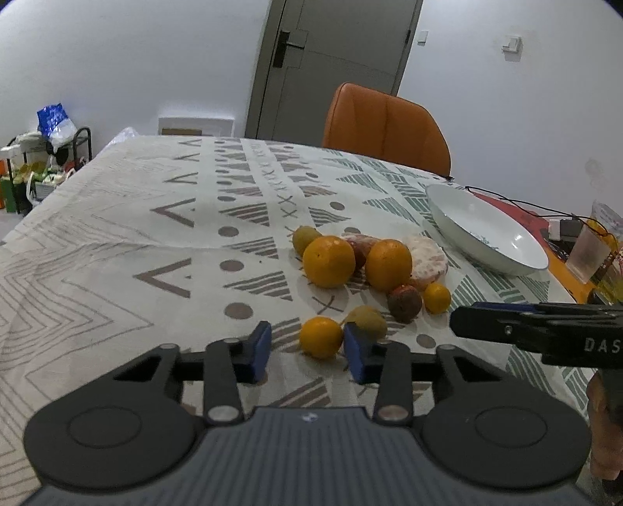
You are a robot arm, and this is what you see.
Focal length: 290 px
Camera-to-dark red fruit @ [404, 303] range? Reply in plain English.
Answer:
Roughly 200 millimeters from the viewpoint.
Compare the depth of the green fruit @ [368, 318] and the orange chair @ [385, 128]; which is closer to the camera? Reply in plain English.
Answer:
Pretty sure it's the green fruit.
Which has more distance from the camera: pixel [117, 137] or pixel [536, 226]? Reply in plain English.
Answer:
Pixel [117, 137] is deeper.
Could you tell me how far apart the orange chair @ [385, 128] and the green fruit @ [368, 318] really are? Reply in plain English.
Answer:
About 829 millimeters apart.
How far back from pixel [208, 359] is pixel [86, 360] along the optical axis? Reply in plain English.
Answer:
About 33 millimeters further away.
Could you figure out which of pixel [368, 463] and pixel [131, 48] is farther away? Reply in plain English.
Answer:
I think pixel [131, 48].
